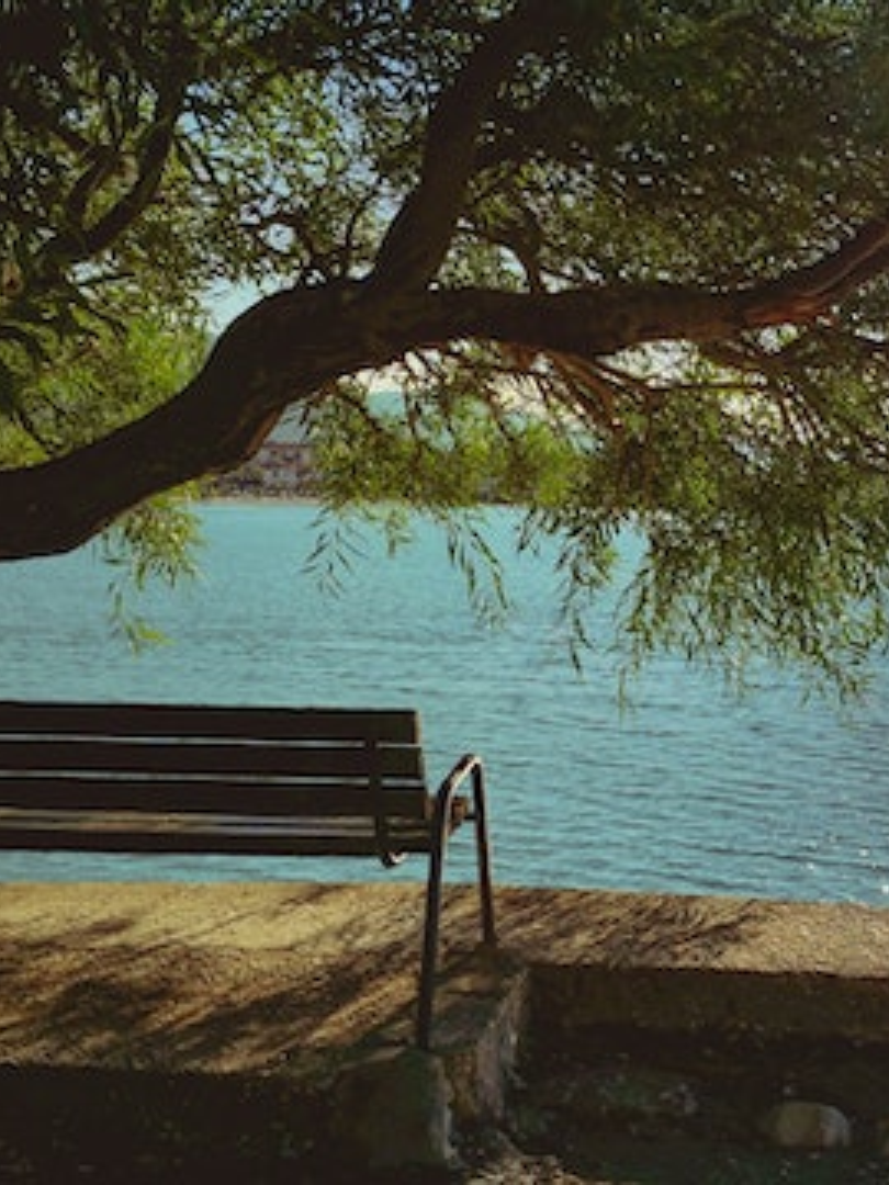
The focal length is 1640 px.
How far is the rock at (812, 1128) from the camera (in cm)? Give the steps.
Opposite edges: (762, 1122), (852, 1128)
Physical span ≈ 26.6 cm
Apparent span = √((852 − 762)² + (1128 − 1122)²) = 90 px
Depth = focal length × physical span / apparent span = 1640 × 26.6 / 90 = 484.7 cm
